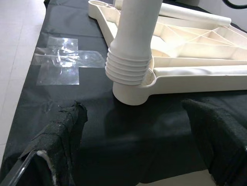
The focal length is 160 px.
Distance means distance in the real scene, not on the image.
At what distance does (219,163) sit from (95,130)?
0.13 m

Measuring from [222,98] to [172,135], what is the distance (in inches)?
5.34

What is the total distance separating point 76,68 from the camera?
0.25 m

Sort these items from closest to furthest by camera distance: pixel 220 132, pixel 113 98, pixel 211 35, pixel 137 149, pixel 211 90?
pixel 220 132, pixel 137 149, pixel 113 98, pixel 211 90, pixel 211 35

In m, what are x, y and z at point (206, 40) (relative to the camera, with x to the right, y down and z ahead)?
(0.209, -0.133, 0.393)

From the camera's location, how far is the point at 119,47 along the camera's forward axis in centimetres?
16.6

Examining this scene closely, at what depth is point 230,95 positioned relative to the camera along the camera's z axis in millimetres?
276

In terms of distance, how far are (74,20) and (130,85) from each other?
30.8 cm

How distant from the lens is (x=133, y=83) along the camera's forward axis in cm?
18.4

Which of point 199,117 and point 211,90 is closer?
point 199,117

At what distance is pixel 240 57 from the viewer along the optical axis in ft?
1.24

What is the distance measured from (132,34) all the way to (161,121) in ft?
0.36

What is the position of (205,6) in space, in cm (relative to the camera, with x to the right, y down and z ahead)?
(48.2, -50.6, 90.9)

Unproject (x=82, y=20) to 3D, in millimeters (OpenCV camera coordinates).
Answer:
(-108, -189, 409)

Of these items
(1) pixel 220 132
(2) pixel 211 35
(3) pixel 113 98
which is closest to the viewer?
(1) pixel 220 132

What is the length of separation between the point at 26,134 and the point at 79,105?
0.319ft

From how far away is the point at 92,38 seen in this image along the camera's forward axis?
13.41 inches

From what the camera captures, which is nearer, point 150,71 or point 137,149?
point 137,149

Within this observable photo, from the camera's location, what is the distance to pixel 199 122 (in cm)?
8.4

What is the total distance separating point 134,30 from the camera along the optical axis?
15.6cm

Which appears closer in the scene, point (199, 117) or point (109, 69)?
point (199, 117)

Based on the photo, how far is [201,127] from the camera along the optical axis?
82 millimetres

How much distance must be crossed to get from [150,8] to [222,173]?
140mm
